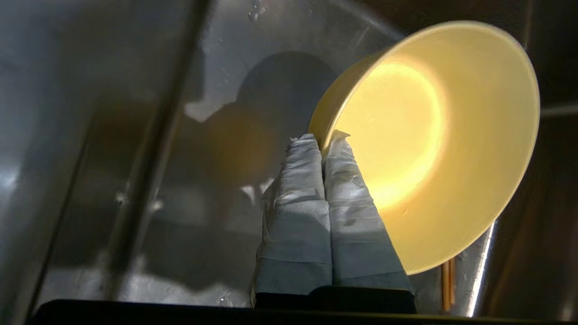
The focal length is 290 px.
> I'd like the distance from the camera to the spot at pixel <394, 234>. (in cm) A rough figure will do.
Somewhere near 19 cm.
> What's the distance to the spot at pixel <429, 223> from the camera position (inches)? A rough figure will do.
Close to 7 in.
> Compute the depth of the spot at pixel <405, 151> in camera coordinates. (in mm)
It's roughly 194 mm from the lens.
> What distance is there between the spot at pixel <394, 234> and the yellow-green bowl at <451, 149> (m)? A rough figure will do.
Roughly 0.07 m.
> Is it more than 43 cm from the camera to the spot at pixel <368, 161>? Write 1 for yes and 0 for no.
0
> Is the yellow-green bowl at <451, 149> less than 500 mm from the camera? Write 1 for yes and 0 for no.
1
